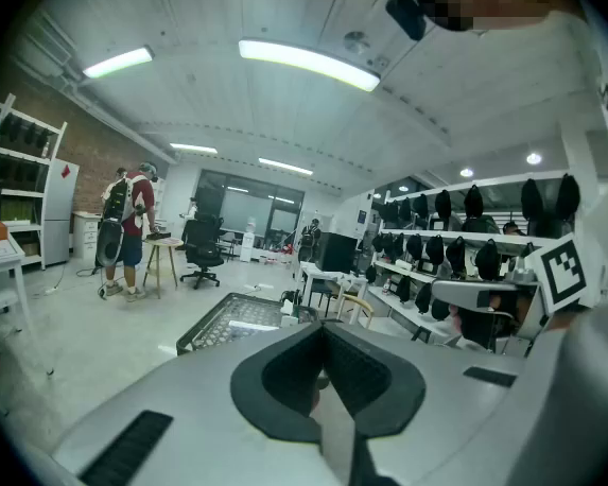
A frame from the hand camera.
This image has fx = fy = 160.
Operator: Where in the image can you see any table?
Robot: x=231, y=316
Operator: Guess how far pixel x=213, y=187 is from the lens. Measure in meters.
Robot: It's roughly 4.79 m from the lens.
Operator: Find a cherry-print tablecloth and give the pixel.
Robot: I don't see a cherry-print tablecloth.
